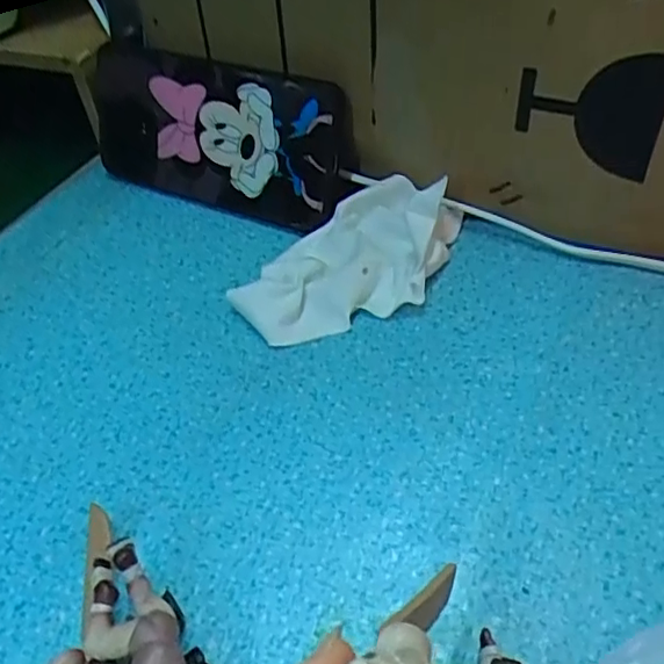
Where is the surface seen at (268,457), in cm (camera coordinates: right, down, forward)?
(-2.4, 4.8, 26.3)

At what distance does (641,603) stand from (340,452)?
0.112 metres

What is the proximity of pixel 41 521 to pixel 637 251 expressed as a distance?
28.3 centimetres

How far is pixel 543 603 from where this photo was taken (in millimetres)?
217

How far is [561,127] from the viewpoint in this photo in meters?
0.292

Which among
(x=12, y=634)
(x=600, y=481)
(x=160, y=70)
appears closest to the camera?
(x=12, y=634)

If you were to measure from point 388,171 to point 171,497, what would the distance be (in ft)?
0.635

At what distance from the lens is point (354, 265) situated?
0.317 meters

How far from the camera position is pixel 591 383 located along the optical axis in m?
0.276

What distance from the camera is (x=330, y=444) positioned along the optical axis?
0.266 meters

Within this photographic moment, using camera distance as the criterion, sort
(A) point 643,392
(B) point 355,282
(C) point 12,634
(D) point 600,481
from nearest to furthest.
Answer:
(C) point 12,634
(D) point 600,481
(A) point 643,392
(B) point 355,282

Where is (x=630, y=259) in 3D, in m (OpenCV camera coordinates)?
(0.139, -0.034, 0.319)

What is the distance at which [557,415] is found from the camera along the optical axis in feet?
0.876

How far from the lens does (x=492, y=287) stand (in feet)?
1.049

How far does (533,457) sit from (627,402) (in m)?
0.048

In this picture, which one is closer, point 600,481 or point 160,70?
point 600,481

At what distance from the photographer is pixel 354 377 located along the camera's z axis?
28.8 cm

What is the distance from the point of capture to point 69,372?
11.92 inches

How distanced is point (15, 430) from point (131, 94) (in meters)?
0.197

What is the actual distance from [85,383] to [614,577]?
0.721 feet

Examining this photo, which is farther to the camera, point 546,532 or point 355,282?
point 355,282

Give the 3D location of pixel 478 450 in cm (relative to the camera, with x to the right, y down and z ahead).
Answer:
(5.5, 4.5, 25.8)
